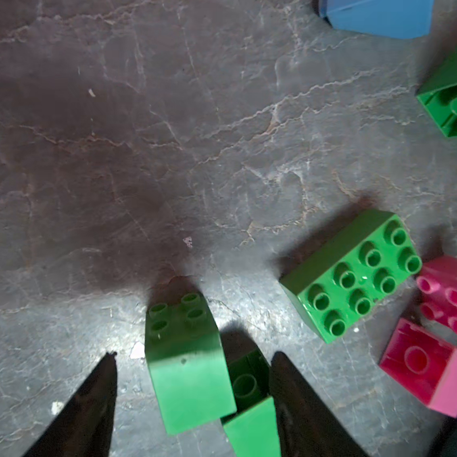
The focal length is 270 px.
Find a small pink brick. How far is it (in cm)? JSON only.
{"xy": [437, 372], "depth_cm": 13.8}
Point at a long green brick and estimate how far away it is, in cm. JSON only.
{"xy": [362, 264], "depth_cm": 13.4}
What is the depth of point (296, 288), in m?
0.136
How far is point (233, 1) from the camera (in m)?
0.129
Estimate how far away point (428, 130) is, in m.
0.152
